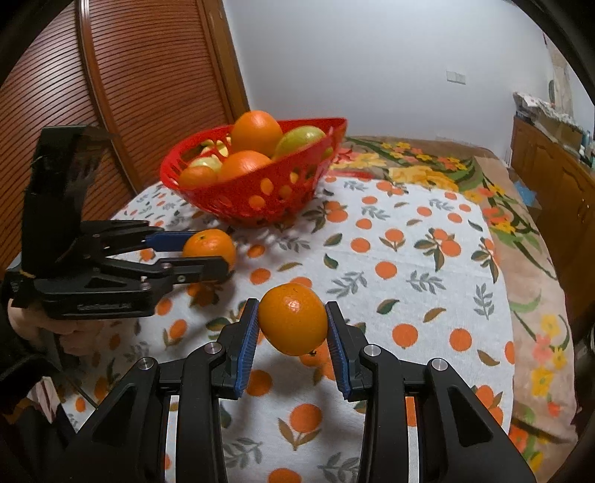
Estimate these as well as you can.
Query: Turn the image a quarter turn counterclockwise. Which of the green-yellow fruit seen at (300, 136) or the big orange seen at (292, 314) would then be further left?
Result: the green-yellow fruit
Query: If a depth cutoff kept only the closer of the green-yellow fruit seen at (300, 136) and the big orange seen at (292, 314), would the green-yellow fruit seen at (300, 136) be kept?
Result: no
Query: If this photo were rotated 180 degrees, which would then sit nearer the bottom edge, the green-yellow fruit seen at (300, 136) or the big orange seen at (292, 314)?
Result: the green-yellow fruit
